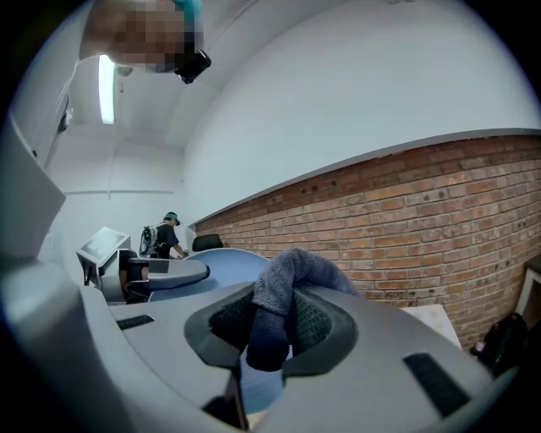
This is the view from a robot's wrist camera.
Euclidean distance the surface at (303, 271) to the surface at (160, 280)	0.157 m.
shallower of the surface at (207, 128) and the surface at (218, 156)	The surface at (218, 156).
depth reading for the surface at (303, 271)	0.095 m.
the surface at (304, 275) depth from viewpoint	0.096 m.
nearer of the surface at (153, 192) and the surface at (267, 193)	The surface at (267, 193).
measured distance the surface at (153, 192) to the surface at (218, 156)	2.427 m.
